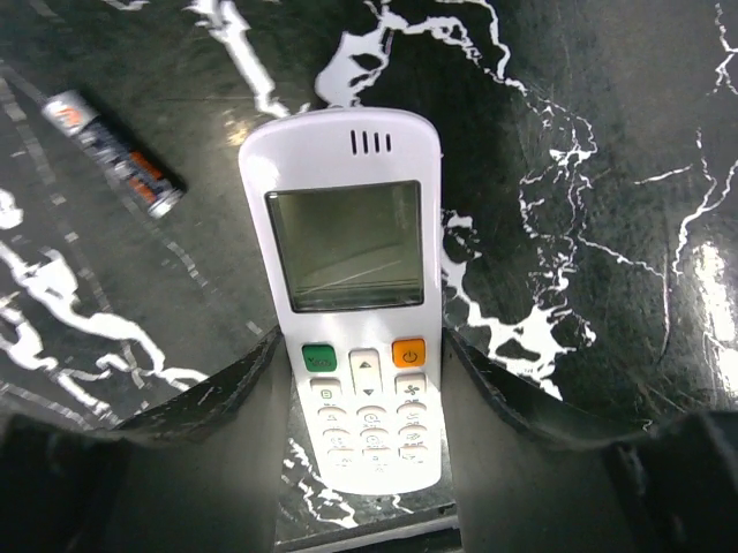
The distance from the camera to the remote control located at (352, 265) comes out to 0.120 meters.
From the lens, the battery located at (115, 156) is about 0.136 meters away.
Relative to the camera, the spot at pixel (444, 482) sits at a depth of 0.230 meters.
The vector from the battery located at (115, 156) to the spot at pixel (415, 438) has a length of 0.132 meters.
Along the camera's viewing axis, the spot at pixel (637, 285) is 0.158 meters out.
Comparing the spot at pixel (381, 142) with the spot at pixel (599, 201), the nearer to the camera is the spot at pixel (381, 142).
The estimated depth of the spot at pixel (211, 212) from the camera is 0.153 meters.
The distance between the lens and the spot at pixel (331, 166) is 0.105 meters.
